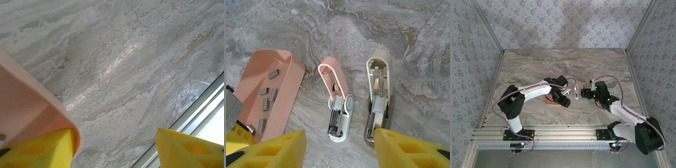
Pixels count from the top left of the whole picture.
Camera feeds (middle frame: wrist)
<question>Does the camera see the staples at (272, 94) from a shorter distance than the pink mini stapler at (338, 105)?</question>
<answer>no</answer>
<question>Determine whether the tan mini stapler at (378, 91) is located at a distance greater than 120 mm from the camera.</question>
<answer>yes</answer>
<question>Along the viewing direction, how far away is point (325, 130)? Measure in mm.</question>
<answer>204 mm</answer>
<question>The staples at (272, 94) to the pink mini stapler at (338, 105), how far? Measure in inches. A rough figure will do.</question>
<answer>6 in</answer>
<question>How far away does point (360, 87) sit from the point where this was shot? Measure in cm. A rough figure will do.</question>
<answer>20 cm</answer>
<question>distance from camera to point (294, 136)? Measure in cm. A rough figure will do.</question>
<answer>8 cm</answer>
